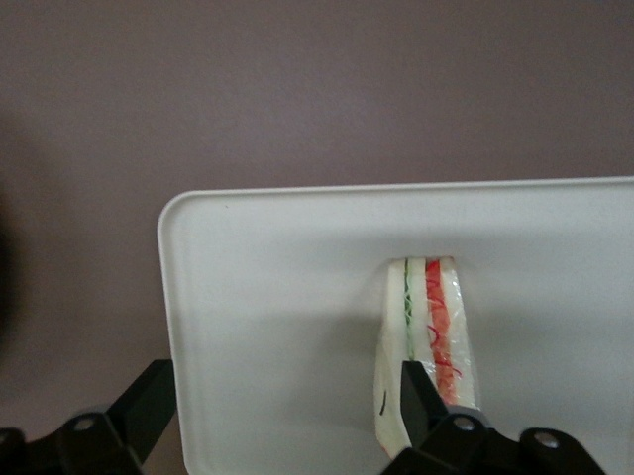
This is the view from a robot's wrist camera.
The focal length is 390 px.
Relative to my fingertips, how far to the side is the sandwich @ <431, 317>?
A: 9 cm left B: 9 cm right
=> B
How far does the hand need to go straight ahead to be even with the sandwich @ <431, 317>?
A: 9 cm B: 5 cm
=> A
